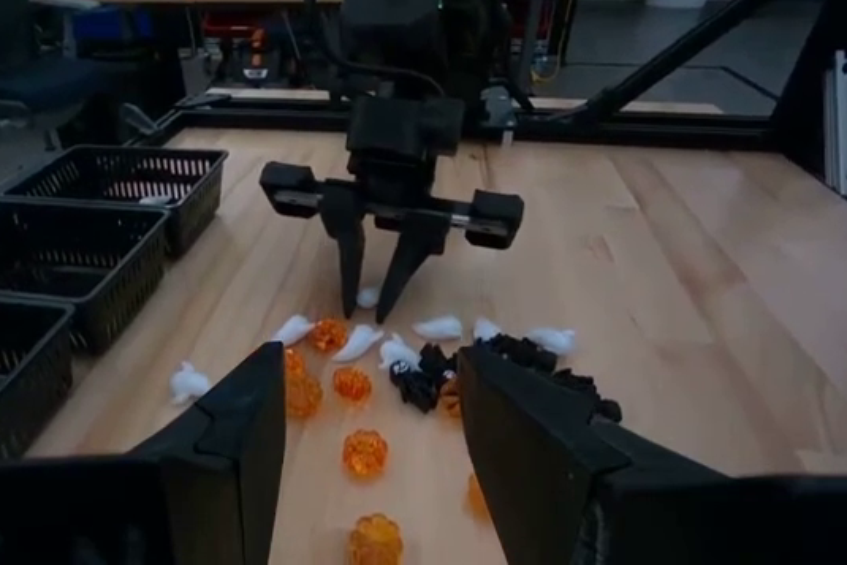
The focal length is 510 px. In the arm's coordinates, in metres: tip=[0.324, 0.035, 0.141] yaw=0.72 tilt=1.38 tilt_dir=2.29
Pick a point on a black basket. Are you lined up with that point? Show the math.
Black basket: at (73, 255)
Going straight down, the gripper lands: below the picture
Offset right in the picture ≈ -0.230 m
Offset up in the picture ≈ 0.273 m
Picture right, in the arm's axes = (cos(yaw), sin(yaw)) = (cos(0.72), sin(0.72)) = (0.752, 0.659)
Picture up, in the arm's axes = (-sin(yaw), cos(yaw)) = (-0.659, 0.752)
Move = offset right * picture right + offset up * picture up = -0.230 * (0.752, 0.659) + 0.273 * (-0.659, 0.752) = (-0.353, 0.054) m
Target = tip + move = (0.324, 0.035) + (-0.353, 0.054) = (-0.029, 0.089) m
Distance to move = sqrt((-0.353)^2 + 0.054^2) = 0.357 m
Lined up (within 0.02 m)? 0.357 >= 0.02, so no
